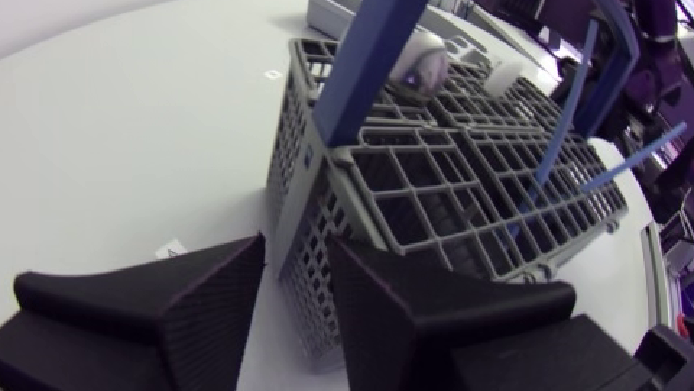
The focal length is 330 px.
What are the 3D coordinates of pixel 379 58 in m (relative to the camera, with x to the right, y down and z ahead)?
(0.010, -0.040, 0.090)

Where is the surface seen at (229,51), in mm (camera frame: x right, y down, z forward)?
(-137, -169, 342)

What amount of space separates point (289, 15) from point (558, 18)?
1.164m

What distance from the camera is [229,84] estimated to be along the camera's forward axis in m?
0.302

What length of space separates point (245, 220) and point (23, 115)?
242 millimetres

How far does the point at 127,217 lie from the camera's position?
18.1 centimetres

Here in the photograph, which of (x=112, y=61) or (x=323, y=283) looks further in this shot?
(x=112, y=61)

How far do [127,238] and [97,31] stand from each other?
321 mm

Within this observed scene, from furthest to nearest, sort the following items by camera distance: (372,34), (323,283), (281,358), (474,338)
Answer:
(281,358) → (323,283) → (372,34) → (474,338)

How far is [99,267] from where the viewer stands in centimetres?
15.4

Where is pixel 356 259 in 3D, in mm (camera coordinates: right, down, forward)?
(2, 15, 78)

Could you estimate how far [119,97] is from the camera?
0.240 m

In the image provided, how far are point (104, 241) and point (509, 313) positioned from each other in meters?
0.215

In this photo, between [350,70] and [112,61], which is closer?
[350,70]

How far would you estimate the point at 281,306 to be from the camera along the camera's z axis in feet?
0.615

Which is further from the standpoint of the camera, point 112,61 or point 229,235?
point 112,61

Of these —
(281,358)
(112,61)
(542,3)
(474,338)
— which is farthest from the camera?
(542,3)

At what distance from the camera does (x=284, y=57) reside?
369mm

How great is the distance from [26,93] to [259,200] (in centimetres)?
27.5

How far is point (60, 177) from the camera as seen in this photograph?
0.173m

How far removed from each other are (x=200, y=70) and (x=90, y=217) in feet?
0.662

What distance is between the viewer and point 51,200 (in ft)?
0.527

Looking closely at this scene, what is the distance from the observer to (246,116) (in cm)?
28.0
